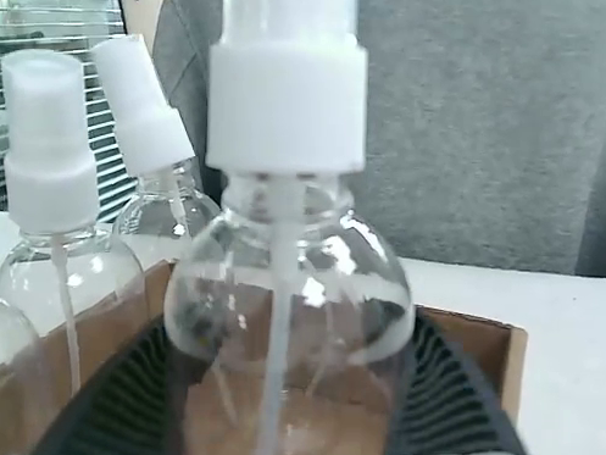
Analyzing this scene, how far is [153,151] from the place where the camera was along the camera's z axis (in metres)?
0.180

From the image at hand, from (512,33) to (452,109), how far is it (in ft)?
0.182

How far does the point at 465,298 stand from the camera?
318mm

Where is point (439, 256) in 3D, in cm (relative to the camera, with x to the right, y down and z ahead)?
(9.9, 2.1, 39.9)

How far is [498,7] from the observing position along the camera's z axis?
33.8 cm

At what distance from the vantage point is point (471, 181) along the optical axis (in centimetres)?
37.3

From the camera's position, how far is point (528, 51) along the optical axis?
1.122ft

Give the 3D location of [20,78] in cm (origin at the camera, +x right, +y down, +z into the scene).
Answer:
(-6.6, -3.5, 12.9)

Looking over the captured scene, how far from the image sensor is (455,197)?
379 mm

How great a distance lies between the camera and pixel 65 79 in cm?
13.4

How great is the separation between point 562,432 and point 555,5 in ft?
0.801

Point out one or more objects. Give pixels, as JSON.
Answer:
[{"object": "bottle", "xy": [288, 309]}]

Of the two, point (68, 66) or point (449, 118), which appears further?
point (449, 118)

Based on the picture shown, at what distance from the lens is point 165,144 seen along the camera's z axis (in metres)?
0.182

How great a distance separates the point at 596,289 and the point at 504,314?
0.070m

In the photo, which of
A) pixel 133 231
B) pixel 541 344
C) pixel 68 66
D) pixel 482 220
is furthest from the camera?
pixel 482 220

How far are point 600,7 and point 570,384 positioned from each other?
0.221 metres

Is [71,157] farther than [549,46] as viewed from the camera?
No
